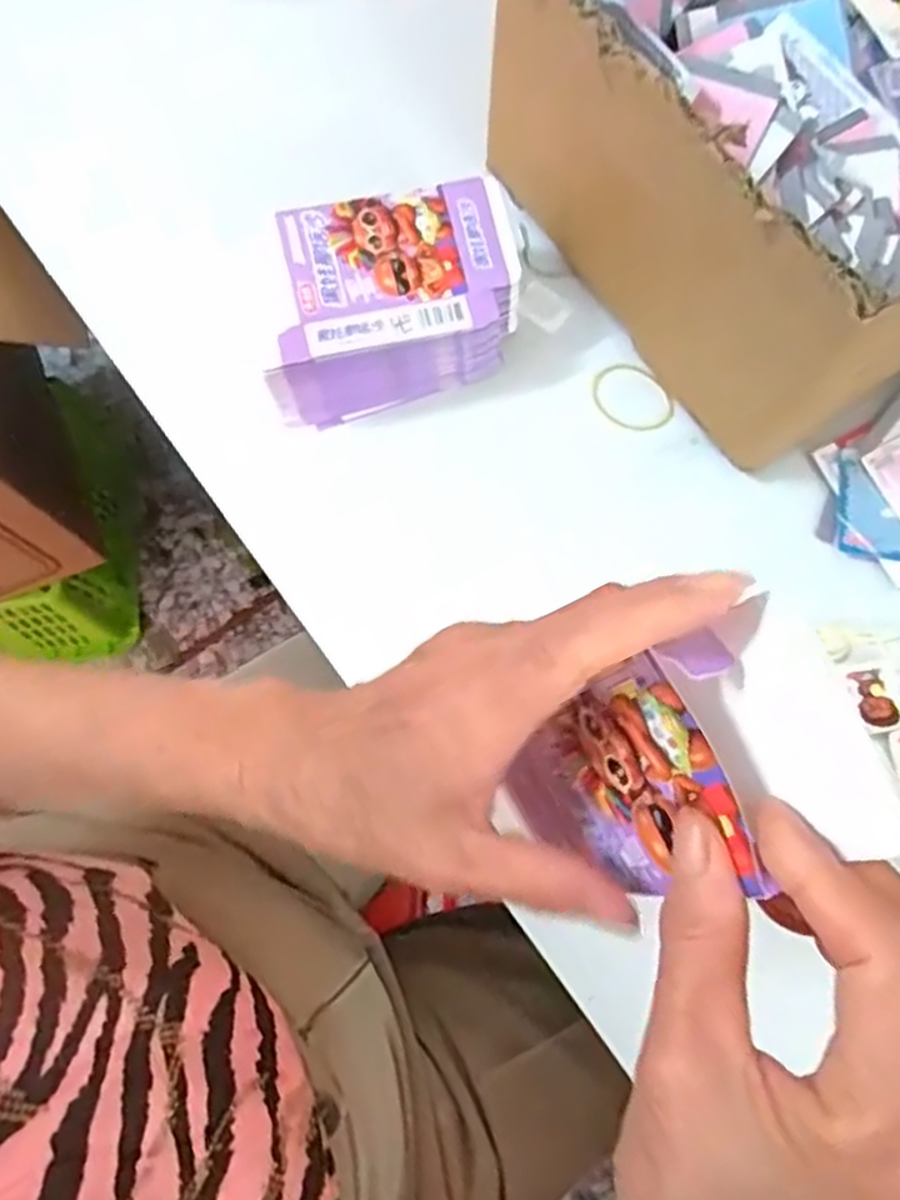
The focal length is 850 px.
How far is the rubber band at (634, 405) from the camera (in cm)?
49.4
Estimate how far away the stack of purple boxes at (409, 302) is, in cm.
47.2
